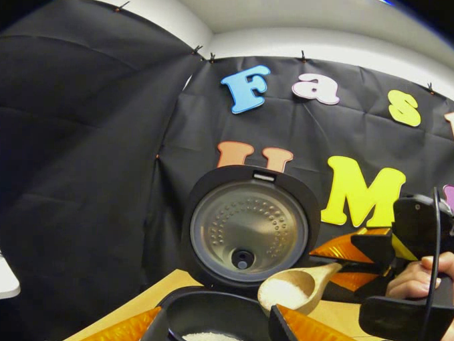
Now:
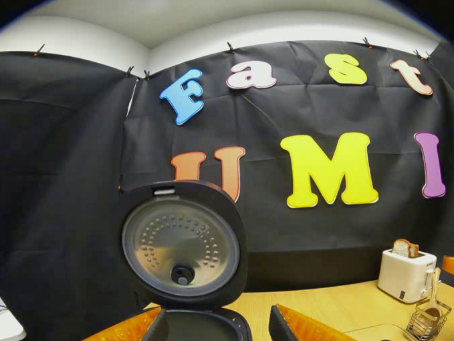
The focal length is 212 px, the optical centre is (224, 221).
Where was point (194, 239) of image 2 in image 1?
[268, 228]
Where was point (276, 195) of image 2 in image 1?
[310, 205]
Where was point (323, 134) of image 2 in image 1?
[368, 163]
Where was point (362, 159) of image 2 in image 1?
[394, 195]
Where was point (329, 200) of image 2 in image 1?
[356, 223]
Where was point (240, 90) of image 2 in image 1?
[303, 98]
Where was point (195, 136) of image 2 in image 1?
[247, 128]
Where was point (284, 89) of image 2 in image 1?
[344, 110]
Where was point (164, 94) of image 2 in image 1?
[225, 81]
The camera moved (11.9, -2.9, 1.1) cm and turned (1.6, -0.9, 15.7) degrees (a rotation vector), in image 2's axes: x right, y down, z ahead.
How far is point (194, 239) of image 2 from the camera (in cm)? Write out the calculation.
Same point in image 1: (268, 228)
Lens distortion: small
Corrected for the turn = (268, 228) rotated by (-1.6, 0.9, -15.7) degrees = (273, 221)
Parallax in x = 273 - 194 = 79 px
Pixels from centre = 273 - 224 = 49 px
Depth = (focal length * move right - pixels from centre * move ahead) / parallax = (212 * 11.9 - 49 * 1.1) / 79 = (2522.8 - 53.9) / 79 = 2468.9 / 79 = 31.3 cm
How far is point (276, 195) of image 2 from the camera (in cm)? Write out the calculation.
Same point in image 1: (310, 205)
Lens distortion: too large to triangulate
Estimated depth ≈ 71.2 cm
